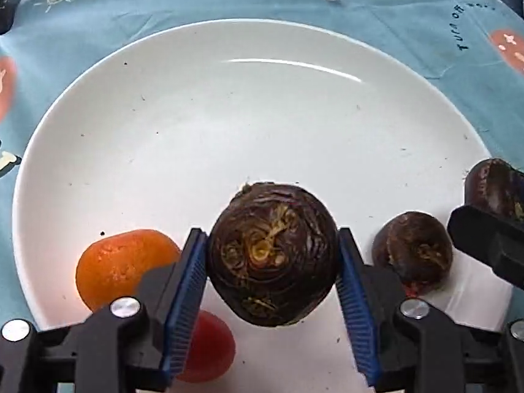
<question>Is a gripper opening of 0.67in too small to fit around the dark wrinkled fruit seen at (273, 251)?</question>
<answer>Yes</answer>
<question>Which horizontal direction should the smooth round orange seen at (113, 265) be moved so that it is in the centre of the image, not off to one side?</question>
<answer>Right</answer>
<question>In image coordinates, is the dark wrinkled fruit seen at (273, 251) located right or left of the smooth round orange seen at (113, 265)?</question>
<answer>Right</answer>
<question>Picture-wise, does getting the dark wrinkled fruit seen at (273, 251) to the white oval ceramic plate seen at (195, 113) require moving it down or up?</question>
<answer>Up</answer>
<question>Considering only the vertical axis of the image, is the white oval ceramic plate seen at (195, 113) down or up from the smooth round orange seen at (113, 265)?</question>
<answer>Up</answer>
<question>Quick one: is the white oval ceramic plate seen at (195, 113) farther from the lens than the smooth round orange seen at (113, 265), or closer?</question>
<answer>Farther</answer>
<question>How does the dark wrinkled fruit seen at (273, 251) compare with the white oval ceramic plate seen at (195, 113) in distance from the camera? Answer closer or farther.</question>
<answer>Closer</answer>
